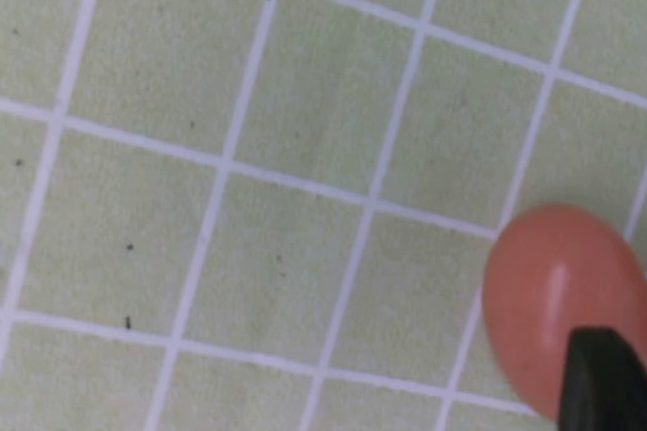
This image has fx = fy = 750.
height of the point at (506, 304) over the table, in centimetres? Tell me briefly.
The point at (506, 304) is 2.3 cm above the table.
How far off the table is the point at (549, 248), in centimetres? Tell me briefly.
Relative to the table, the height of the point at (549, 248) is 2.5 cm.
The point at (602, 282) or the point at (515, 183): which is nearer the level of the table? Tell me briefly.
The one that's lower is the point at (515, 183).
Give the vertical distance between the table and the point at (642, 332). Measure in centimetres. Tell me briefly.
Measured up from the table, the point at (642, 332) is at 3.2 cm.
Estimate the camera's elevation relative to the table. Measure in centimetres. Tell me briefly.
The lens's height over the table is 19.1 cm.
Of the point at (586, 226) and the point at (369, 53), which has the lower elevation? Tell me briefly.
The one that's lower is the point at (369, 53).
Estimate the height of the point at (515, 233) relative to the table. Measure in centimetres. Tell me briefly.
The point at (515, 233) is 1.8 cm above the table.
